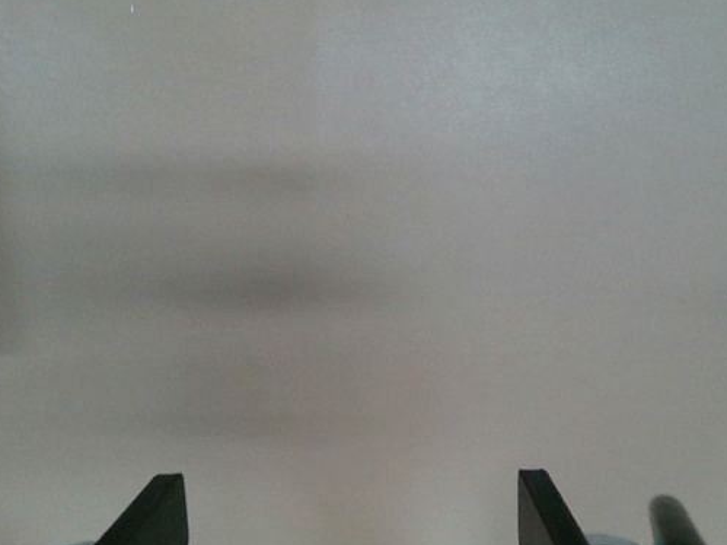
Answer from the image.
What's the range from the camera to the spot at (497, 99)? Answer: Roughly 0.485 m from the viewpoint.
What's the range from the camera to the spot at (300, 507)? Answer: Roughly 0.611 m from the viewpoint.
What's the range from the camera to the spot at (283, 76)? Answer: Roughly 0.487 m from the viewpoint.
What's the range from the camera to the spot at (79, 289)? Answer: Roughly 0.550 m from the viewpoint.
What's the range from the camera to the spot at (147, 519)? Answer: Roughly 0.128 m from the viewpoint.
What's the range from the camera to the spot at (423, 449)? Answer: Roughly 0.584 m from the viewpoint.
